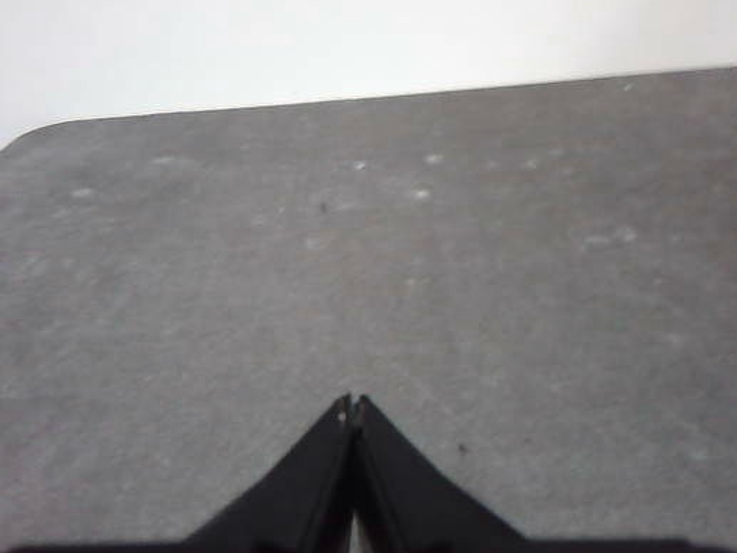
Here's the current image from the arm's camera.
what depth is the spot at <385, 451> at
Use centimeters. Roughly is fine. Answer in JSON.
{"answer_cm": 10}
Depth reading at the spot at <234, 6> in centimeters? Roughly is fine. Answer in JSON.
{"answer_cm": 66}
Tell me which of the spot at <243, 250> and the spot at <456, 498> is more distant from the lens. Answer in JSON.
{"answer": "spot at <243, 250>"}
